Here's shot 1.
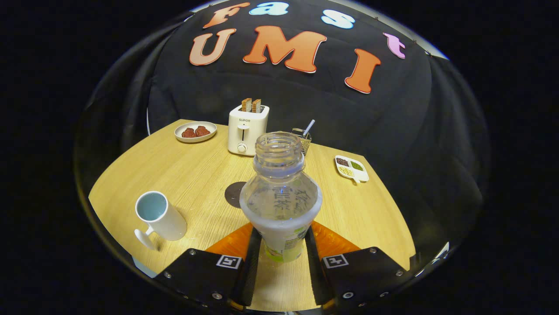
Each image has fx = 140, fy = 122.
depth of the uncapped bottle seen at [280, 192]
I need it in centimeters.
8.5 centimeters

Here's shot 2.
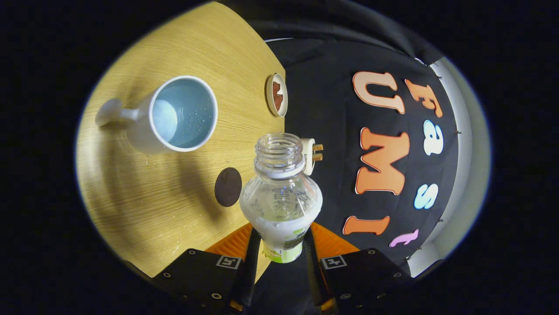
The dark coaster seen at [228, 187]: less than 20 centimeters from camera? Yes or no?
no

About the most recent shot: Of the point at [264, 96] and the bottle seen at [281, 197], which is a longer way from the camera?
the point at [264, 96]

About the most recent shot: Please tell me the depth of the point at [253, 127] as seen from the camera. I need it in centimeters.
43.3 centimeters

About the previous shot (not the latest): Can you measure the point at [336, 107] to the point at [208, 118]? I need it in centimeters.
69.2 centimeters

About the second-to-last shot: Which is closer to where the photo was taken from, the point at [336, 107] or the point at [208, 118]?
the point at [336, 107]

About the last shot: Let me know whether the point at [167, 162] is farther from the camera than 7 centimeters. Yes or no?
yes

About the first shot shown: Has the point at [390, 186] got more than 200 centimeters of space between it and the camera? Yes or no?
no

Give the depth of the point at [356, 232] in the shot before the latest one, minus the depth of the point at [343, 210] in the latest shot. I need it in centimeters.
-38.9 centimeters

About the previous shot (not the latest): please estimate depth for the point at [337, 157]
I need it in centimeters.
59.7 centimeters

